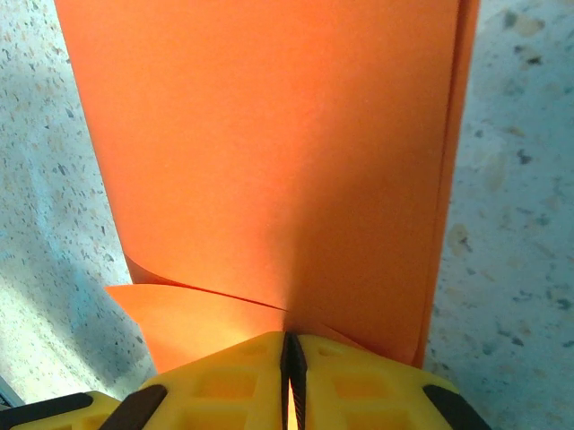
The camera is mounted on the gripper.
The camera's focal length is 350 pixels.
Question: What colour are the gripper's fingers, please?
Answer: Yellow with black parts.

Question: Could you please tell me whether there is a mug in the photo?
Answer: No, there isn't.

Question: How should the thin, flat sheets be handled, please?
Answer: Please grip them gently by an edge and lift slowly so they don't crease or tear.

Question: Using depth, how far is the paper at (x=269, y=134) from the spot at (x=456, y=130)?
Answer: It's about 36 mm.

